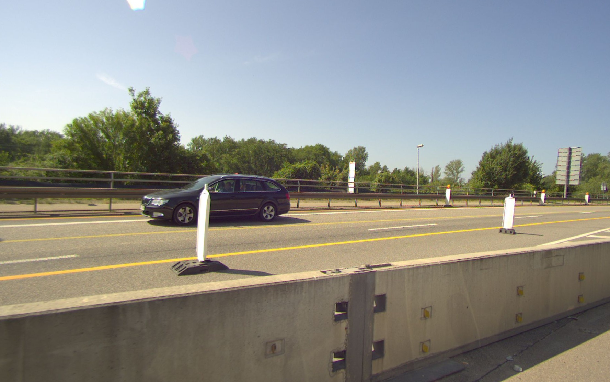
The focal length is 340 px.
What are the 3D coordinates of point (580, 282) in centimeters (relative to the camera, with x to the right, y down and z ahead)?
(356, 114, 441)

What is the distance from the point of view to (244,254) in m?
6.48

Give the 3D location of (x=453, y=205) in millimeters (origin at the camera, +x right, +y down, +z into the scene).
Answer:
(10178, 929, 23259)

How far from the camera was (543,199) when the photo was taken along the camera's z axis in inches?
1408

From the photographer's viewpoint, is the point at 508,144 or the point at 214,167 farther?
the point at 508,144

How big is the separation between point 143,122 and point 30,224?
8663mm

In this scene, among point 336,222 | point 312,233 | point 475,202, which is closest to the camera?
point 312,233

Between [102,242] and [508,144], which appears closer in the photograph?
[102,242]

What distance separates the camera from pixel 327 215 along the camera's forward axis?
13703mm

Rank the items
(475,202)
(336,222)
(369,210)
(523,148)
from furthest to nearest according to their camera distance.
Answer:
(523,148) → (475,202) → (369,210) → (336,222)

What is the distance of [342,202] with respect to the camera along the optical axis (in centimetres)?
1975

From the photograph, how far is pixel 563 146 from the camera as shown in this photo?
164 ft

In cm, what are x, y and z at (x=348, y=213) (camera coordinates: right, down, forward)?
(196, 95, 1516)

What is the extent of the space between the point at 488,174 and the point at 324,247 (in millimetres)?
38282

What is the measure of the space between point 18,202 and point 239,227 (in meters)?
8.22

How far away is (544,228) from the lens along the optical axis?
1309 cm

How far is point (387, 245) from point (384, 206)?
37.5ft

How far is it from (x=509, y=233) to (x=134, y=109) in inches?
674

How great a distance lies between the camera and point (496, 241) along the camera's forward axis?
948cm

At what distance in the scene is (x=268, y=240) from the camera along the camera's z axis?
790 cm

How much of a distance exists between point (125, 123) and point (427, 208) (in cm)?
1664

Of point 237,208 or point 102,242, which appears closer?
point 102,242

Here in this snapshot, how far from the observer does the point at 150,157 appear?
54.4ft
